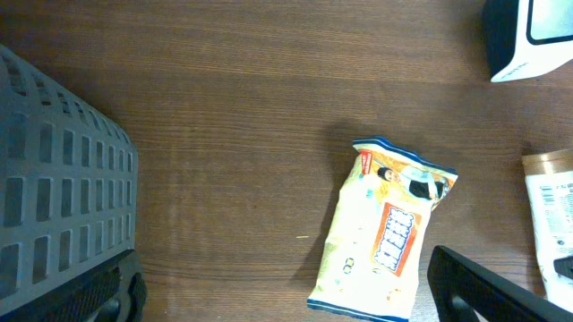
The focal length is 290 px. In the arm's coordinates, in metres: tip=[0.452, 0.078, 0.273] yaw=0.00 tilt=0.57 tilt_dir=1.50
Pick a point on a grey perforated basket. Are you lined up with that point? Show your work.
Grey perforated basket: at (68, 152)
Spot straight below the gripper: (277, 212)
Offset right in the picture ≈ -0.149 m
Offset up in the picture ≈ 0.051 m
Picture right, in the arm's axes = (cos(yaw), sin(yaw)) = (cos(0.00), sin(0.00)) = (1.000, 0.000)
Picture up, in the arm's axes = (-sin(yaw), cos(yaw)) = (0.000, 1.000)
Move = offset right * picture right + offset up * picture up = -0.149 * (1.000, 0.000) + 0.051 * (0.000, 1.000) = (-0.149, 0.051) m
Target = tip + move = (0.452, 0.078) + (-0.149, 0.051) = (0.303, 0.129) m
Distance to move = sqrt((-0.149)^2 + 0.051^2) = 0.157 m
Lined up (within 0.02 m)? 0.157 >= 0.02, so no
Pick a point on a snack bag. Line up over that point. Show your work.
Snack bag: at (397, 186)
Spot straight below the gripper: (277, 212)
Offset right in the picture ≈ 0.138 m
Offset up in the picture ≈ 0.033 m
Picture right, in the arm's axes = (cos(yaw), sin(yaw)) = (cos(0.00), sin(0.00)) = (1.000, 0.000)
Picture up, in the arm's axes = (-sin(yaw), cos(yaw)) = (0.000, 1.000)
Move = offset right * picture right + offset up * picture up = 0.138 * (1.000, 0.000) + 0.033 * (0.000, 1.000) = (0.138, 0.033) m
Target = tip + move = (0.452, 0.078) + (0.138, 0.033) = (0.590, 0.111) m
Distance to move = sqrt(0.138^2 + 0.033^2) = 0.142 m
Lined up already (within 0.02 m)? 0.142 >= 0.02, so no
